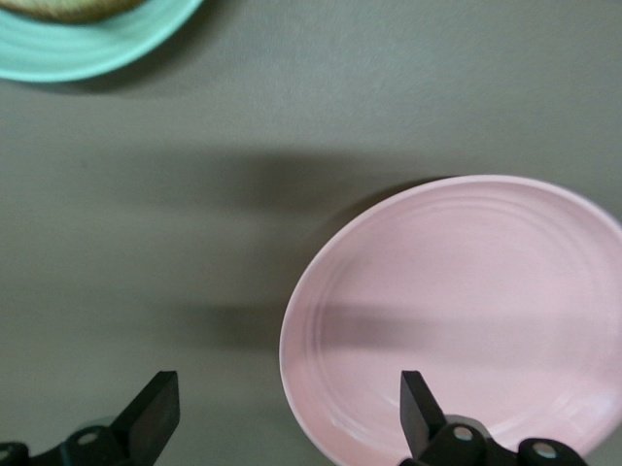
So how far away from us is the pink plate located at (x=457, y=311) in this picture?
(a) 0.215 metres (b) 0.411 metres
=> (a)
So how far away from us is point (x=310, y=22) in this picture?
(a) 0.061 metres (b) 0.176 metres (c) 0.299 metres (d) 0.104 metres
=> (b)
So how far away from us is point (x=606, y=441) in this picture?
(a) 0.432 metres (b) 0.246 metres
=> (b)
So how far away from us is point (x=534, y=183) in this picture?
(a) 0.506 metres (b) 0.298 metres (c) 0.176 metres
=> (c)
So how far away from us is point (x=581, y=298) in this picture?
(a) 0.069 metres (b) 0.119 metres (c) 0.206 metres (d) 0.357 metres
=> (c)
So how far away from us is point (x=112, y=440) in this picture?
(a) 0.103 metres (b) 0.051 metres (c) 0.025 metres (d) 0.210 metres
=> (a)
